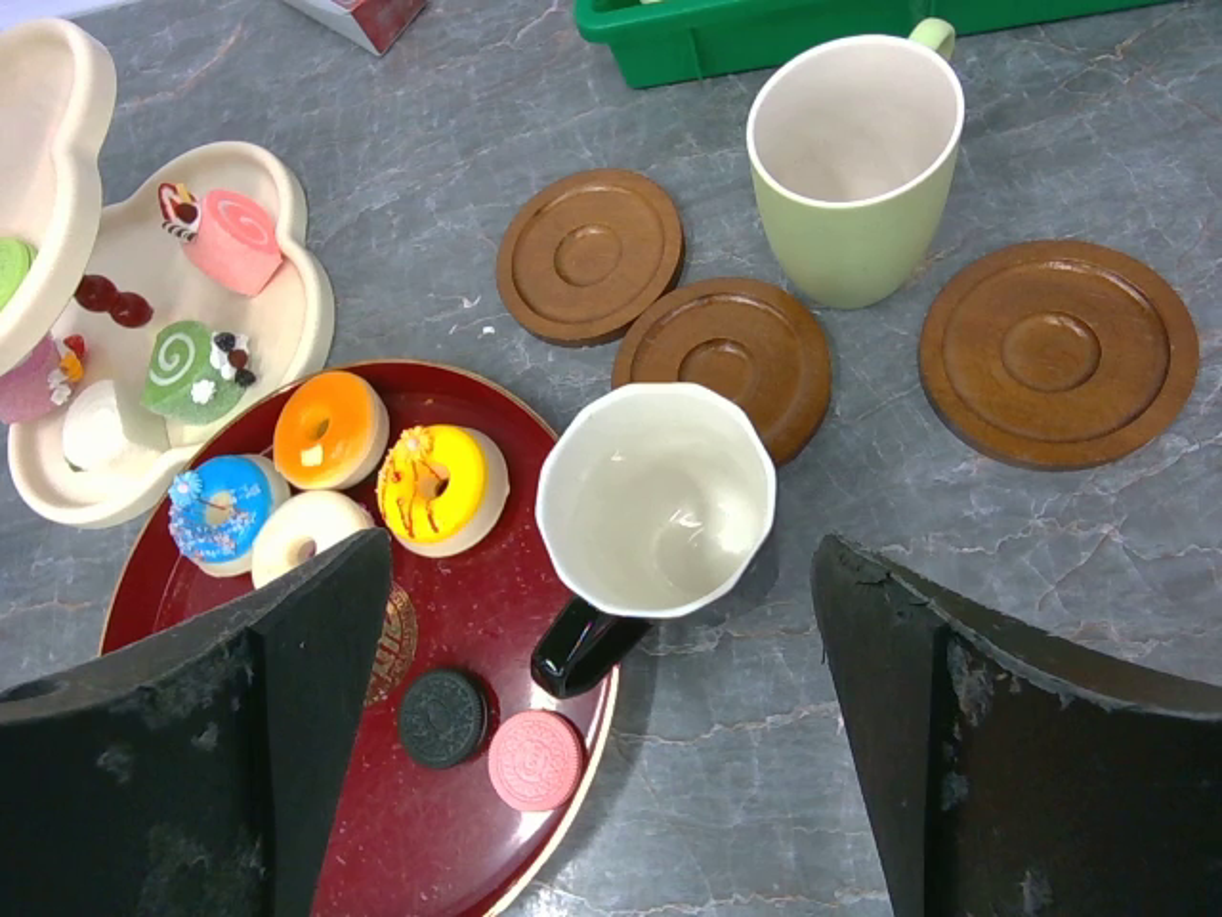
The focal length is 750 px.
Q: Do you know how wide the pale green mug seen at <854, 128> is?
A: approx. 2.9in
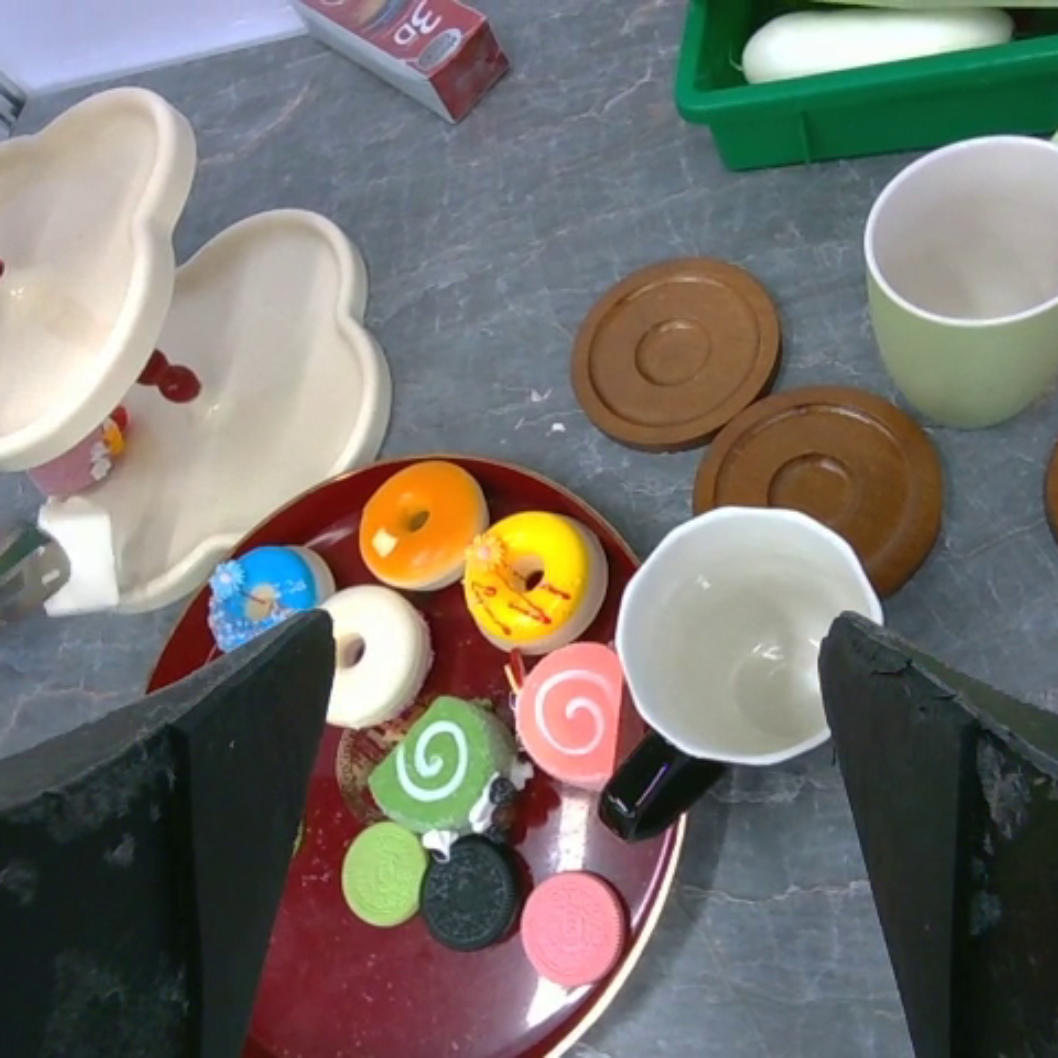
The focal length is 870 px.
Q: Do you know how wide the green sweet seen at <428, 783> is?
A: approx. 2.4in
